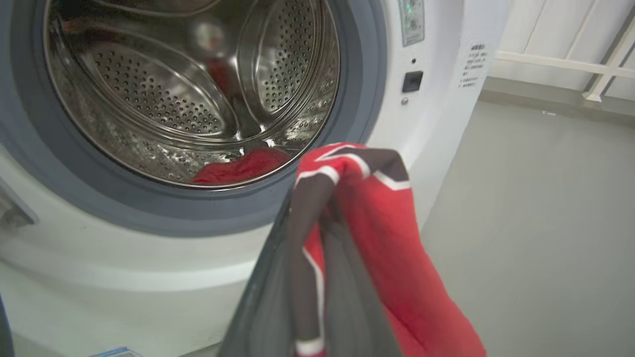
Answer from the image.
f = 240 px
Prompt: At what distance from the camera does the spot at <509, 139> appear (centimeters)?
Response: 105.3 centimeters.

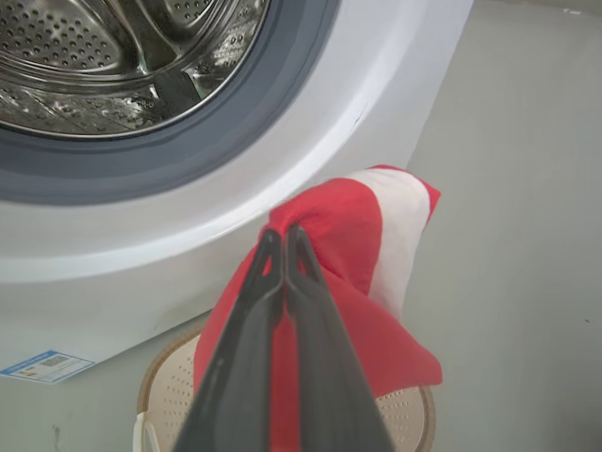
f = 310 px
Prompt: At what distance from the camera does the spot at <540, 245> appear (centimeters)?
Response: 59.1 centimeters.

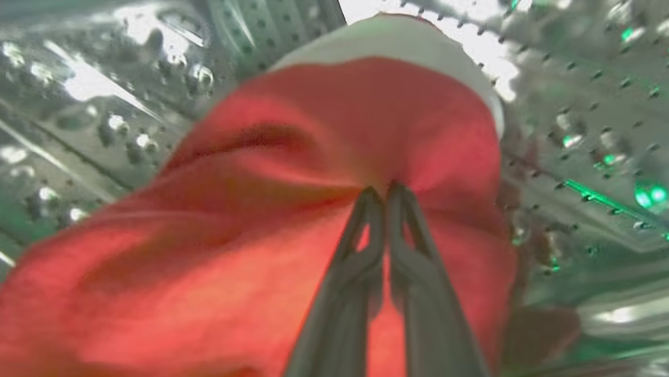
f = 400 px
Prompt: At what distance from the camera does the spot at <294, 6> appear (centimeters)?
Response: 26.9 centimeters.

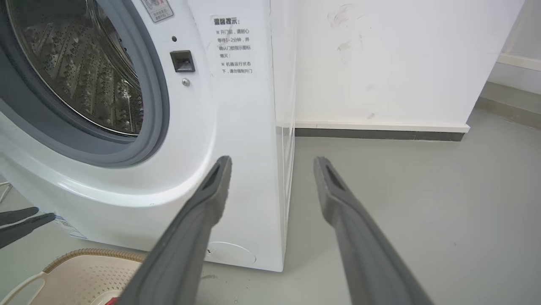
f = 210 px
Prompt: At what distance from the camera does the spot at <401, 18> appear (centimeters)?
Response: 63.1 centimeters.

